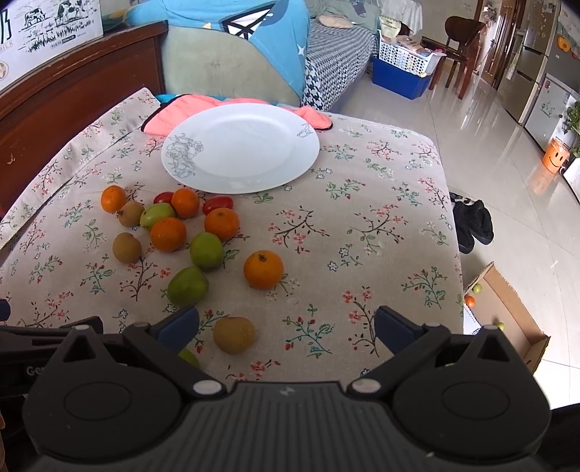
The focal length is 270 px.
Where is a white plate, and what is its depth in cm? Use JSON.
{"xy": [236, 148], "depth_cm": 33.3}
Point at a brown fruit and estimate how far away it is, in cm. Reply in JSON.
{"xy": [234, 335], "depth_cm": 17.5}
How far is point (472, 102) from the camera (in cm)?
182.7
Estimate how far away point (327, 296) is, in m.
0.22
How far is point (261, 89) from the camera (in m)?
0.46
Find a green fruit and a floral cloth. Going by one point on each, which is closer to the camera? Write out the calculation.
Green fruit: at (206, 249), depth ≈ 21.1 cm
Floral cloth: at (361, 231), depth ≈ 26.6 cm
Comparison: 21.1 < 26.6
Answer: green fruit
